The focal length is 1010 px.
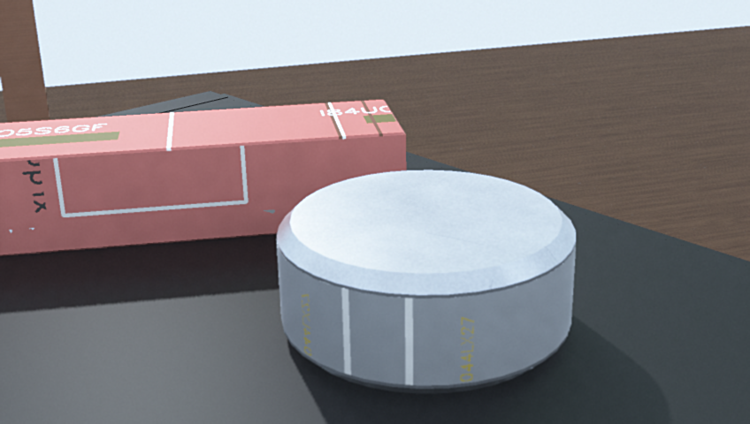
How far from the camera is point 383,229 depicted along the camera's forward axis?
0.916 feet

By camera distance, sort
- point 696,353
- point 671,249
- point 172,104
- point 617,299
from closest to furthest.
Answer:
point 696,353, point 617,299, point 671,249, point 172,104

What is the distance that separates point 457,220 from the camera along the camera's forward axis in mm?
284

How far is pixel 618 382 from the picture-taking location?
269mm

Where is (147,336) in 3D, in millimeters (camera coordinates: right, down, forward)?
(-67, 37, 298)

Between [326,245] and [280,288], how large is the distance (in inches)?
0.98

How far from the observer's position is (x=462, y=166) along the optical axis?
3832mm

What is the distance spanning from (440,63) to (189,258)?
16.728 ft

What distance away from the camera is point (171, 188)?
0.353 metres

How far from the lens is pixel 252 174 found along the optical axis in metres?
0.356

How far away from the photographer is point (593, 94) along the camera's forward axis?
4.729m

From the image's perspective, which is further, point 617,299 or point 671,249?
point 671,249

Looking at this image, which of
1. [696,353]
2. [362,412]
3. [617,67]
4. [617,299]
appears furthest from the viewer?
[617,67]

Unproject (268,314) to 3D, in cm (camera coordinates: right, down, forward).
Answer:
(-3.3, 3.1, 30.9)

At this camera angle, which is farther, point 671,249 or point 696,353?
point 671,249

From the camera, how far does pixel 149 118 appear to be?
1.252 ft

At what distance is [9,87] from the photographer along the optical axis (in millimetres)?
3287

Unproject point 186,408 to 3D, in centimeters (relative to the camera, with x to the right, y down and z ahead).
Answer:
(-4.9, 5.1, 26.1)

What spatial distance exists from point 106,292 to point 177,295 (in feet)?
0.077

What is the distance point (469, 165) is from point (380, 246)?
3594 mm

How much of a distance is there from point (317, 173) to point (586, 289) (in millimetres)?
103

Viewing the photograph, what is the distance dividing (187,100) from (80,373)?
27.8cm

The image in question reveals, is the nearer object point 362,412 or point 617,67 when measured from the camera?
point 362,412
